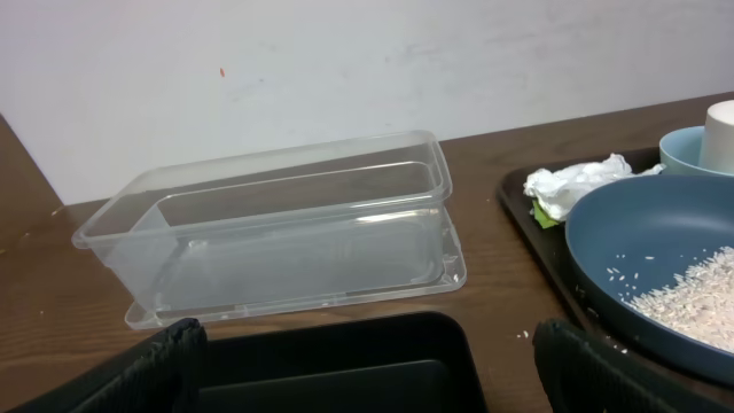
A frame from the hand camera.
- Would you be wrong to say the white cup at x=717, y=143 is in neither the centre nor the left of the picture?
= no
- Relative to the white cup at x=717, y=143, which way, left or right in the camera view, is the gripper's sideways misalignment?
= left
